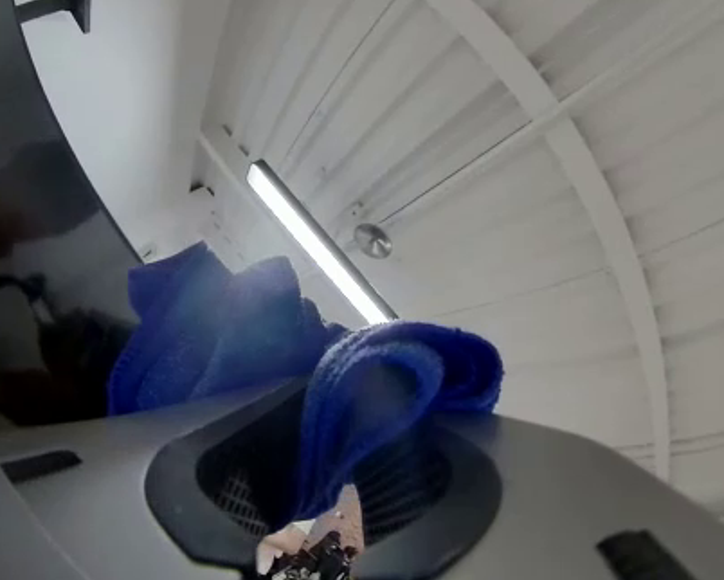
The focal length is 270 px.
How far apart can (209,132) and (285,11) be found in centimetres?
124.2

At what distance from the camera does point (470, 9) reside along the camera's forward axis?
1.907 feet

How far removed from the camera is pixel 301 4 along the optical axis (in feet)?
2.858

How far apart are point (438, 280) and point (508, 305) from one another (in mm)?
441

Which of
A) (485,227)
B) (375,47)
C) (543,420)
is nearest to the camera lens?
(375,47)

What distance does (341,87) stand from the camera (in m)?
1.143

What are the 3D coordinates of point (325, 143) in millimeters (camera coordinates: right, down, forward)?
(-210, -866, 1447)

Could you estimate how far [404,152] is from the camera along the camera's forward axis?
1.242 m

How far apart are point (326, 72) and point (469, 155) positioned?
84.2 cm

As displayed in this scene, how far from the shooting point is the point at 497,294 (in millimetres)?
1515

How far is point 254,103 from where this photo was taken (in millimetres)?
1478

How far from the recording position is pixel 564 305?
131.5 centimetres

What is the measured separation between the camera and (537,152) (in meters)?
0.917

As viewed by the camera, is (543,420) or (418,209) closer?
(418,209)

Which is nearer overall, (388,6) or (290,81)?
(388,6)

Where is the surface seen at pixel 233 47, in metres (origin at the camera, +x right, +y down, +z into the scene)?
(-0.825, -1.555, 1.212)

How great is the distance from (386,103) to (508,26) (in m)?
0.633

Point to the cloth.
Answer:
[375, 380]
